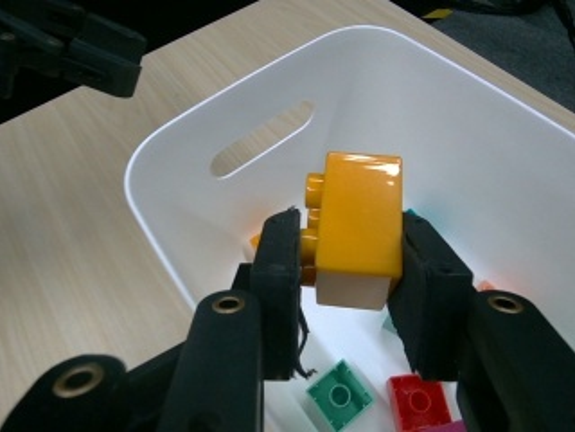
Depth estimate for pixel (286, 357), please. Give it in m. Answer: Approx. 0.077 m.
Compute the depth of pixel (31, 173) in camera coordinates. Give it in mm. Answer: Approx. 397 mm.
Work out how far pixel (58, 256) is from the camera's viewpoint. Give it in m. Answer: Approx. 0.345 m.
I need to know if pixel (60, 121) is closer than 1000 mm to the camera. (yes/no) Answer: Yes.
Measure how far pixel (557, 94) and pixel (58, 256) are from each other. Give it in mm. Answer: Approx. 1527 mm.
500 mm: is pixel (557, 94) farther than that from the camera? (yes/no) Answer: Yes.
